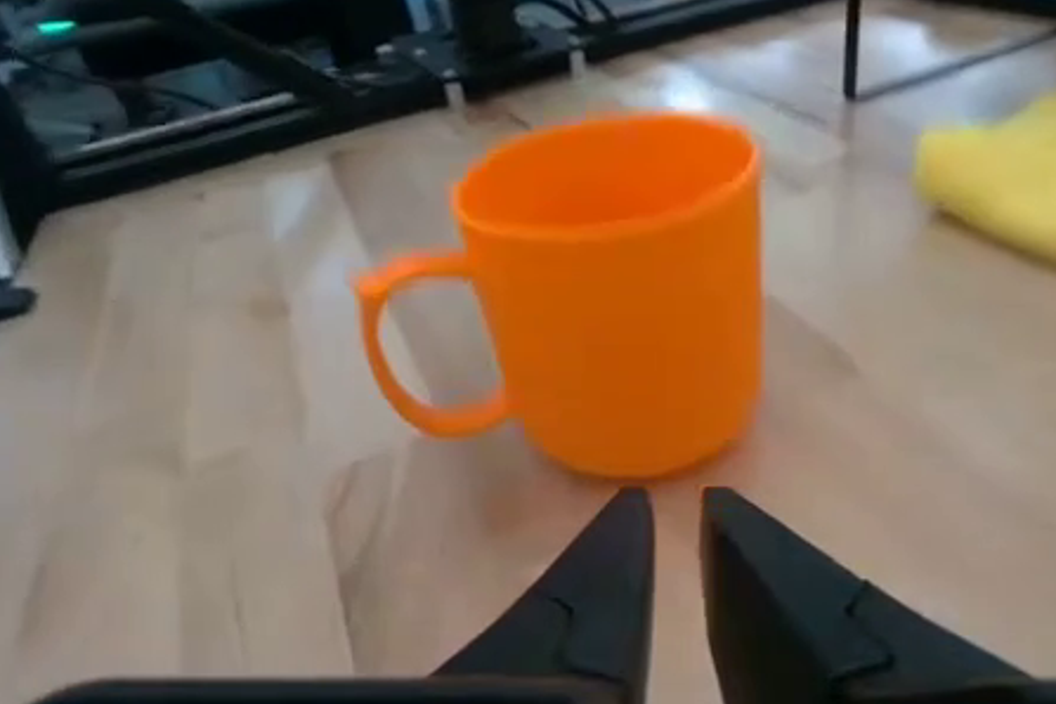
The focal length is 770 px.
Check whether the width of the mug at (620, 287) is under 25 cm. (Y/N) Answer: Y.
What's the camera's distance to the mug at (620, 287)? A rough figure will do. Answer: ~7 in.
